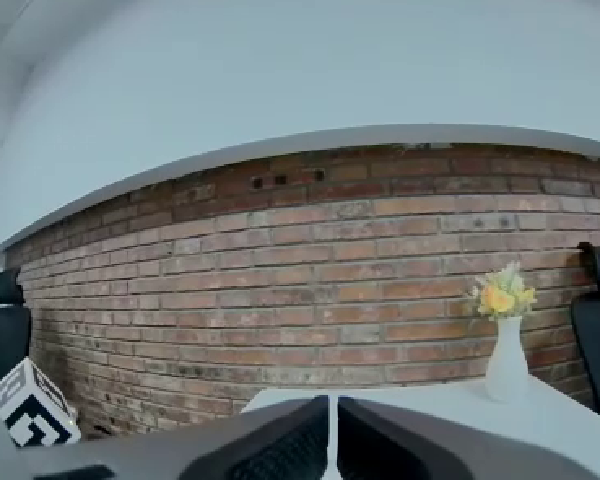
point (117, 256) depth estimate:
901 mm
distance camera to point (269, 280):
720 mm
measured depth of point (537, 140):
511 mm
estimated depth of point (303, 275):
696 mm
point (171, 117) vs point (379, 425) farther:
Point (171, 117)
